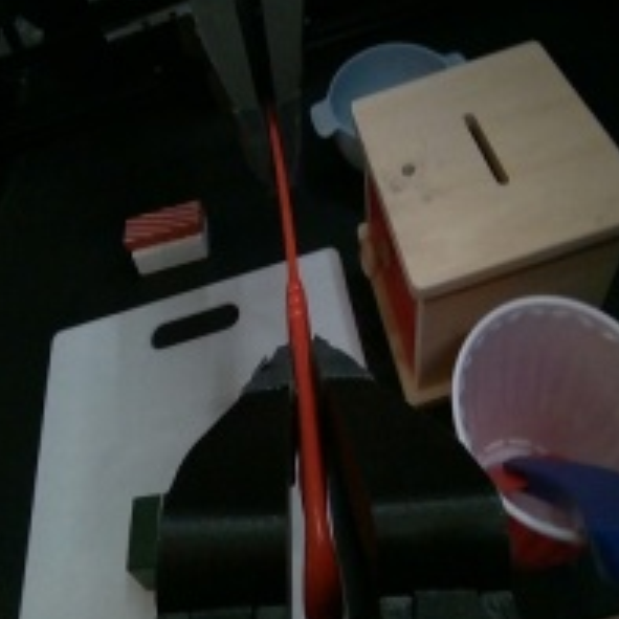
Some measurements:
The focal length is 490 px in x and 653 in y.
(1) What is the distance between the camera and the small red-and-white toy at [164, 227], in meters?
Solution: approx. 0.459 m
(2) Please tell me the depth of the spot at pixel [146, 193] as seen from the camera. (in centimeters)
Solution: approx. 53.2 cm
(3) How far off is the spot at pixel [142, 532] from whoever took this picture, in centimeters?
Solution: approx. 32.3 cm
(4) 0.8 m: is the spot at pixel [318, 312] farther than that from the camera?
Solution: no
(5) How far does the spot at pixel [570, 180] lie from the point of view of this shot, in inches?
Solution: approx. 12.5 in
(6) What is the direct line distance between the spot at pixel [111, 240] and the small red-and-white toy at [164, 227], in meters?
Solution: approx. 0.083 m
